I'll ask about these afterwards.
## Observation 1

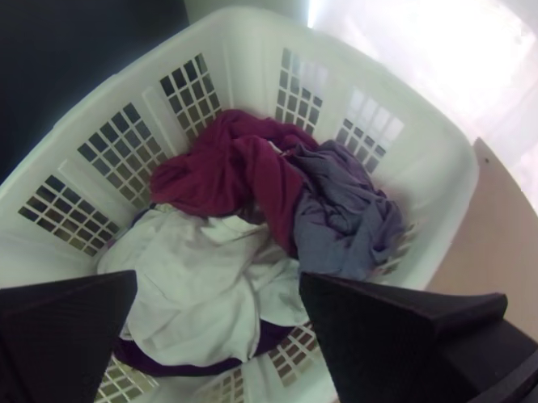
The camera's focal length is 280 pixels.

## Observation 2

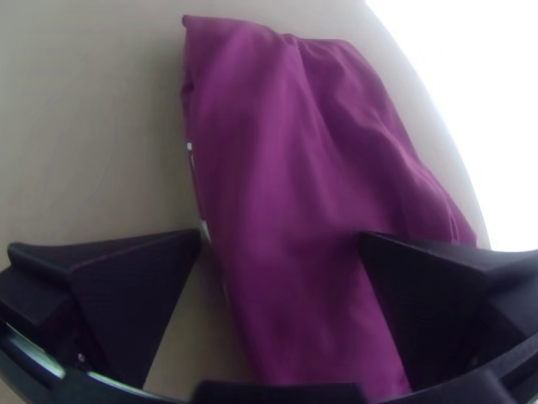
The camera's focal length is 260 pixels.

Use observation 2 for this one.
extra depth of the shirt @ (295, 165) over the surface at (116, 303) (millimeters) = 50
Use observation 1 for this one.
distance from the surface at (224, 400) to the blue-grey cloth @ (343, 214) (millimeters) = 269
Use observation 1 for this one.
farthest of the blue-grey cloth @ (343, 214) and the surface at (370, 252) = blue-grey cloth @ (343, 214)
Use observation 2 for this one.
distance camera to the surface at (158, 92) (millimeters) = 118
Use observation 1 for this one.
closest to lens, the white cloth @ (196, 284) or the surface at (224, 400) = surface at (224, 400)
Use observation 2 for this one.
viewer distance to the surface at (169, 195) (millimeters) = 113
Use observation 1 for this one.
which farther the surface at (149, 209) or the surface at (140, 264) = surface at (149, 209)
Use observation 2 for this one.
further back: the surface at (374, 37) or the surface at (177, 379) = surface at (374, 37)
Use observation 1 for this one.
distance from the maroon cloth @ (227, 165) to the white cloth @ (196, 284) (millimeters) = 171
